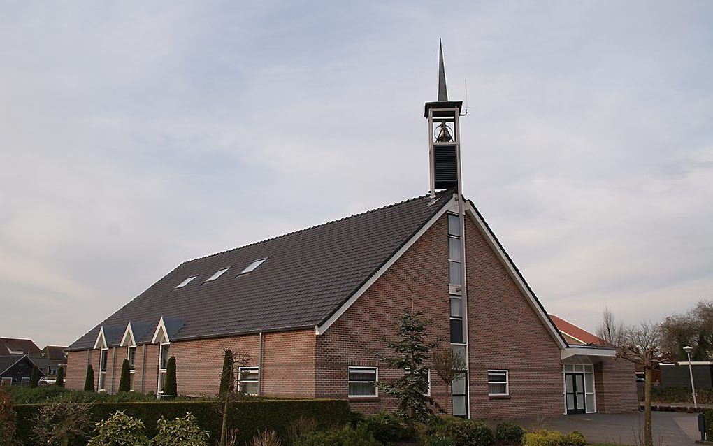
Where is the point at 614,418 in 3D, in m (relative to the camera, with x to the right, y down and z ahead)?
(10.53, 7.99, 26.52)

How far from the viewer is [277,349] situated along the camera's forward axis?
20766 mm

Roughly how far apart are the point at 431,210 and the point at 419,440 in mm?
9561

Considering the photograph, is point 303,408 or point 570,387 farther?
point 570,387

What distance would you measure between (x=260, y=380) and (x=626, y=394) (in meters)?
18.4

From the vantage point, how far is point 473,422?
17.1 m

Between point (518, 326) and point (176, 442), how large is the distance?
626 inches

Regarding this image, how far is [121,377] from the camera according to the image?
91.5 feet

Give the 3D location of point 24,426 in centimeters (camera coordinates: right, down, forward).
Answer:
(-660, 406, 1291)

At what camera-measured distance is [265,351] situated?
2133 centimetres

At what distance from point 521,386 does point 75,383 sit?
81.0 feet

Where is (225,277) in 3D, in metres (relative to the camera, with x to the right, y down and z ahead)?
(-6.24, 2.61, 30.89)

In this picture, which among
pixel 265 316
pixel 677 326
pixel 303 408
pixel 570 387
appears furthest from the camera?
pixel 677 326

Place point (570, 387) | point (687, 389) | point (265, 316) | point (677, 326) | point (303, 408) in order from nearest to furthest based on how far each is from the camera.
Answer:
point (303, 408) < point (265, 316) < point (570, 387) < point (687, 389) < point (677, 326)

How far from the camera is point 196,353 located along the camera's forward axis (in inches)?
1001

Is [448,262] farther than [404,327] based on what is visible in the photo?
Yes

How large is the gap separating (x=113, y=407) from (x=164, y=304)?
801 inches

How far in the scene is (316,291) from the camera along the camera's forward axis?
21797 mm

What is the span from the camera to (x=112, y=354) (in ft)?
108

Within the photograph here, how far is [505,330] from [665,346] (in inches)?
1718

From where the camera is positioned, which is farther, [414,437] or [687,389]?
[687,389]

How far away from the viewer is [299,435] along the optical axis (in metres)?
15.6

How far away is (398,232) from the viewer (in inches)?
910
